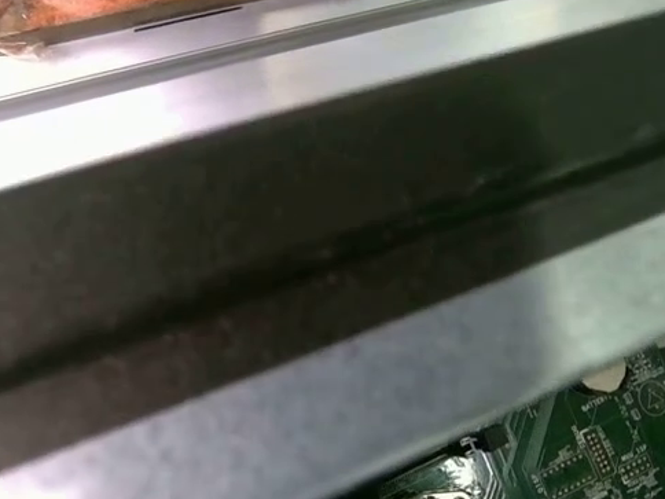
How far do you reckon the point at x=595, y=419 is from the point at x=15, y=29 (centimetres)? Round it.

About 25cm.

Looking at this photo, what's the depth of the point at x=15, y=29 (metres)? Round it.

About 0.20m.

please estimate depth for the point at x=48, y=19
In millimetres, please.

About 199mm.

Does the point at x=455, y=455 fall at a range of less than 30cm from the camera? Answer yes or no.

Yes.

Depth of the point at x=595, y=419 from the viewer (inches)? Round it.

About 7in.

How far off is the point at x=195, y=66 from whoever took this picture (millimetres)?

About 216mm.

